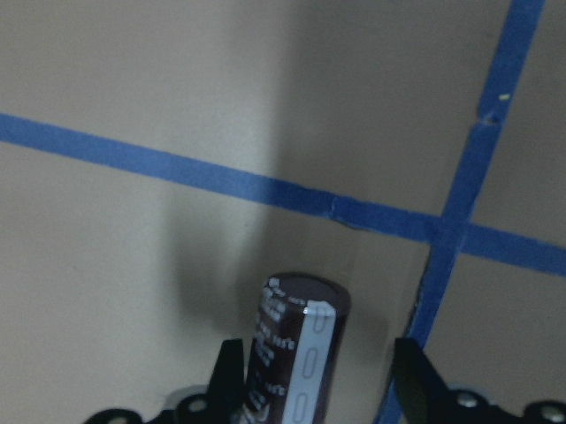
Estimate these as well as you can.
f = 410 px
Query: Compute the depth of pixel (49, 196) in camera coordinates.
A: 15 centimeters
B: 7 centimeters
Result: A: 15 centimeters
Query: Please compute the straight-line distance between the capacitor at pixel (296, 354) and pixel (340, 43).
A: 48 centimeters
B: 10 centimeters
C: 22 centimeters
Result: B: 10 centimeters
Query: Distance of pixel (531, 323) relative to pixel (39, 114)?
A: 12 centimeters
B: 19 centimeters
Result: B: 19 centimeters
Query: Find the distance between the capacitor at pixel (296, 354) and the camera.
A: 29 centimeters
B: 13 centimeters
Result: B: 13 centimeters
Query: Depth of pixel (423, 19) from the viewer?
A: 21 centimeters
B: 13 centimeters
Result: B: 13 centimeters
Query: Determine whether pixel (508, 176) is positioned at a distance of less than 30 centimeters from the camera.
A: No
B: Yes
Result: B: Yes
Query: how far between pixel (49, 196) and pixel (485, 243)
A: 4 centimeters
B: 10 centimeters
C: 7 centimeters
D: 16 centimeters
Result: D: 16 centimeters
